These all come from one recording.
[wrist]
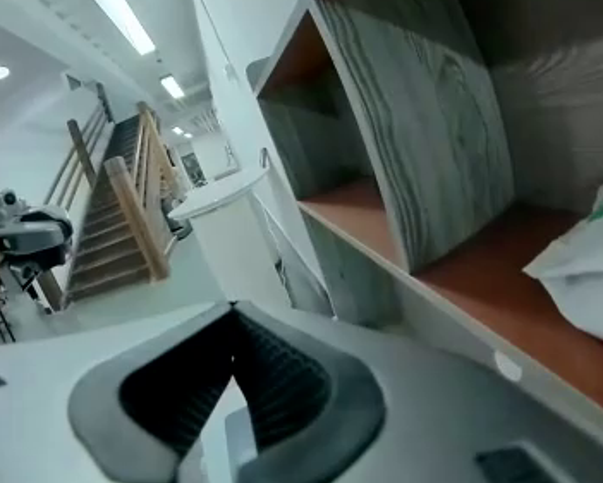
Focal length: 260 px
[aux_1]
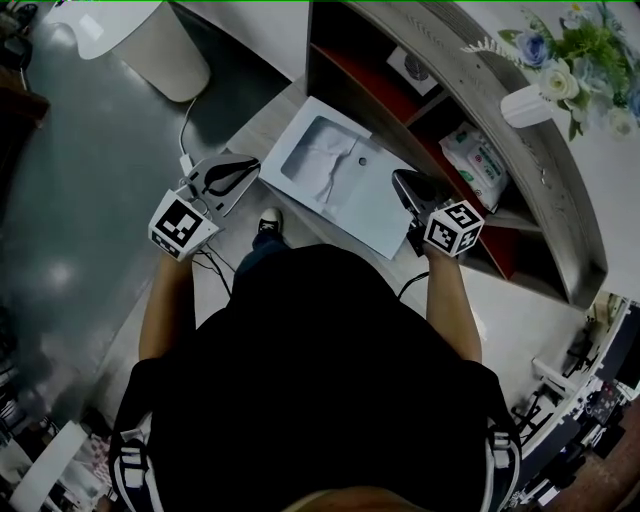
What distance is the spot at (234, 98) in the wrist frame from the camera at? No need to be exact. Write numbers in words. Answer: Five feet
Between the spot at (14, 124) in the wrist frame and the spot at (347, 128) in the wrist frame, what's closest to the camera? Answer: The spot at (347, 128) in the wrist frame
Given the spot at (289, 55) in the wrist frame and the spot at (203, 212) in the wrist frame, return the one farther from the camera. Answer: The spot at (203, 212) in the wrist frame
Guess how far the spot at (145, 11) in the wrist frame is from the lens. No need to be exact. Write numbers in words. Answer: Five feet
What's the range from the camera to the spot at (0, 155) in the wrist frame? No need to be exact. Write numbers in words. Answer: Six feet
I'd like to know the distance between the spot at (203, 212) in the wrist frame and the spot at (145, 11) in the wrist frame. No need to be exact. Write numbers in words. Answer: Eight feet
